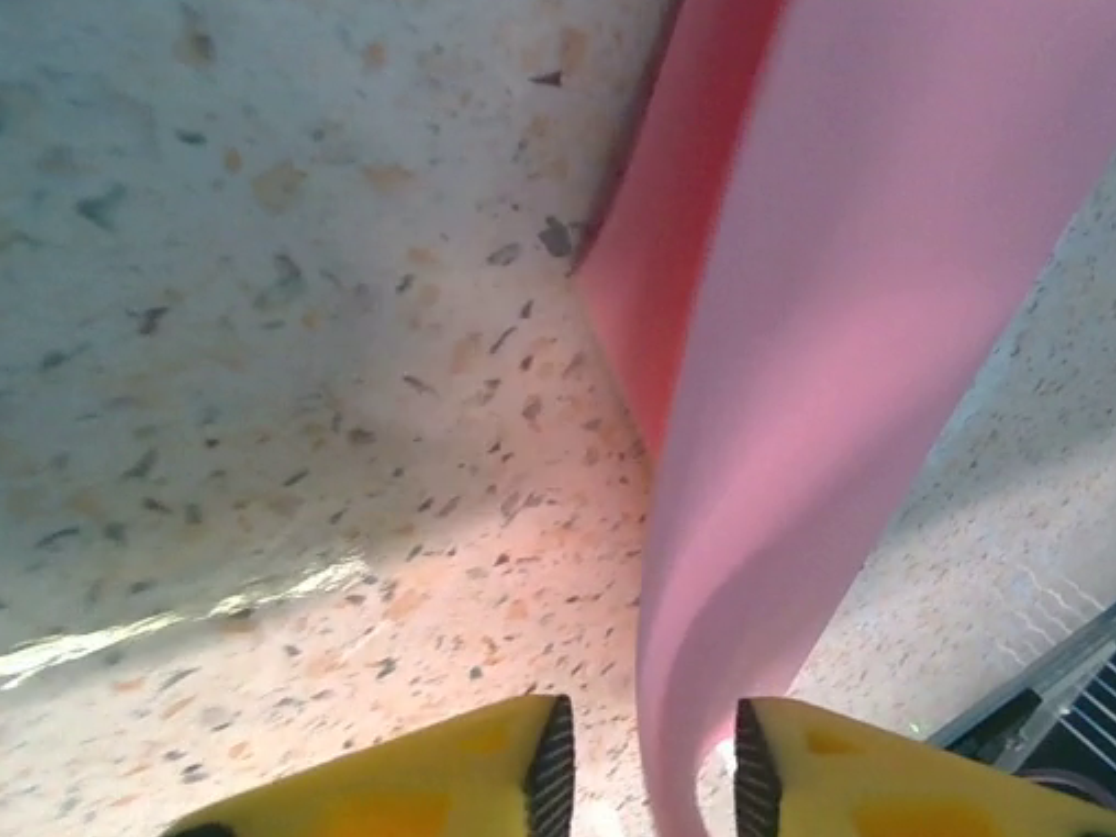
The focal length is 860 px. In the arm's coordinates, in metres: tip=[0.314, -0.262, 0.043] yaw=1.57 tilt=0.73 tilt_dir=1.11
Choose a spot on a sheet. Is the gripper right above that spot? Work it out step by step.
Sheet: pixel (906, 271)
Spot straight below the gripper: (499, 553)
Offset right in the image ≈ 0.070 m
Offset up in the image ≈ 0.016 m
Image right, in the arm's axes = (cos(yaw), sin(yaw)) = (cos(1.57), sin(1.57)) = (0.001, 1.000)
Image up, in the arm's axes = (-sin(yaw), cos(yaw)) = (-1.000, 0.001)
Move = offset right * image right + offset up * image up = 0.070 * (0.001, 1.000) + 0.016 * (-1.000, 0.001) = (-0.016, 0.070) m
Goal = tip + move = (0.314, -0.262) + (-0.016, 0.070) = (0.298, -0.192) m
Distance to move = sqrt((-0.016)^2 + 0.070^2) = 0.072 m
Lined up (within 0.02 m)? 0.072 >= 0.02, so no
